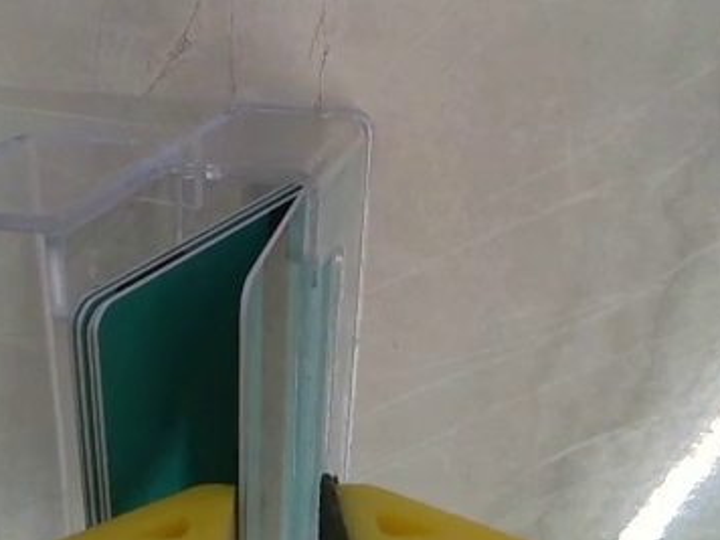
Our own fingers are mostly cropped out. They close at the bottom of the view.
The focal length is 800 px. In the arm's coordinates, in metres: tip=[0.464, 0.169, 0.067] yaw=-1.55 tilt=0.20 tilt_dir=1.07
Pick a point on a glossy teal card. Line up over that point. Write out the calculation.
Glossy teal card: at (162, 385)
Spot straight below the gripper: (294, 474)
Error right in the picture ≈ -0.014 m
Error up in the picture ≈ 0.017 m
Picture right, in the arm's axes = (cos(yaw), sin(yaw)) = (cos(-1.55), sin(-1.55)) = (0.021, -1.000)
Picture up, in the arm's axes = (-sin(yaw), cos(yaw)) = (1.000, 0.021)
Move = error right × picture right + error up × picture up = -0.014 × (0.021, -1.000) + 0.017 × (1.000, 0.021) = (0.017, 0.014) m
Goal = tip + move = (0.464, 0.169) + (0.017, 0.014) = (0.481, 0.183) m
Distance to move = √(0.017² + 0.014²) = 0.022 m
Lined up before moving (within 0.02 m)? 0.022 ≥ 0.02, so no
